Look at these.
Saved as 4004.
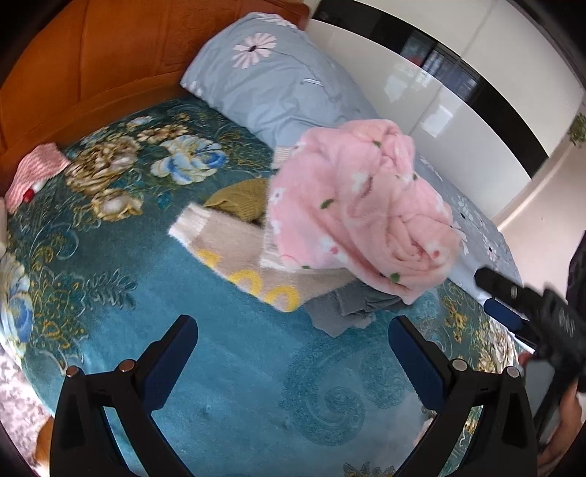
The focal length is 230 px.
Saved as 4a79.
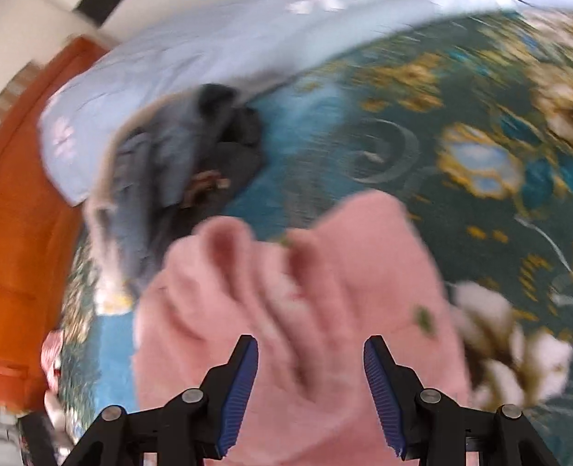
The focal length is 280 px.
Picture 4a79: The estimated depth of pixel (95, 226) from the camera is 295 millimeters.
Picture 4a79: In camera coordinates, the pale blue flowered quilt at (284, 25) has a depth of 403 millimeters.
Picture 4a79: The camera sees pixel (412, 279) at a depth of 151 millimeters.
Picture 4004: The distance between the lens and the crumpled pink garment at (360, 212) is 218 millimeters.
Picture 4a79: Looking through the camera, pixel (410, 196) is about 223 millimeters away.
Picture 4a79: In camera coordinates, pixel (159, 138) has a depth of 303 millimeters.
